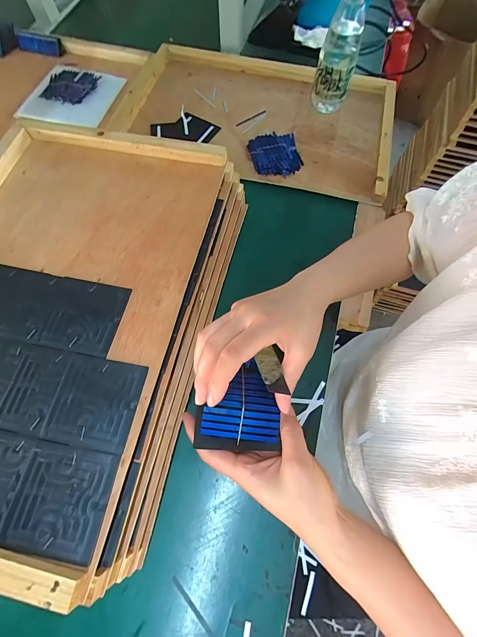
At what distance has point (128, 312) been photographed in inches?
12.68

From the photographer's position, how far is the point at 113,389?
29.0 centimetres

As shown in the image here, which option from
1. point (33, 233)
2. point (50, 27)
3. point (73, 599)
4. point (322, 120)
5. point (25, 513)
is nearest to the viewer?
point (73, 599)

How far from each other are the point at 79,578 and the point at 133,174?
0.422m

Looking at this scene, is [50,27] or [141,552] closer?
[141,552]

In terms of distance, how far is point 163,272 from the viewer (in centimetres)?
34.2

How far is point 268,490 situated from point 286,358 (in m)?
0.112

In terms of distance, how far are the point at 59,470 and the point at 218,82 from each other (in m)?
0.705

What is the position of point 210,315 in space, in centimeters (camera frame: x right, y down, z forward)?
(-3.6, -0.4, 39.2)

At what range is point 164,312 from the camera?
320mm

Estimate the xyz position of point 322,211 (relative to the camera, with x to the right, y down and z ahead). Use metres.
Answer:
(0.137, -0.174, 0.496)

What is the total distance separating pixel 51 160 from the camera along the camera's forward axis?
16.28 inches

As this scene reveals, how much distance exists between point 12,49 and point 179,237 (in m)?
0.677

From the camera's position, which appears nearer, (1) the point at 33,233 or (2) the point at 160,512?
(2) the point at 160,512

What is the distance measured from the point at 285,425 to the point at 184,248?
220 mm

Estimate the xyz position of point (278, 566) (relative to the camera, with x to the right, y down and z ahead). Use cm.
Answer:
(4.2, 26.1, 32.1)

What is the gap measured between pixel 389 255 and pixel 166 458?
1.110ft

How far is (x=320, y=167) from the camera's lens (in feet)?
1.706

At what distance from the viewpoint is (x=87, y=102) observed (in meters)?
0.582

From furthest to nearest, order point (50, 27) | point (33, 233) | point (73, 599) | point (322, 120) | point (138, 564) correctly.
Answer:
point (50, 27) → point (322, 120) → point (33, 233) → point (138, 564) → point (73, 599)

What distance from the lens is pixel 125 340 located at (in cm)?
31.0

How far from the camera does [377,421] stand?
11.27 inches
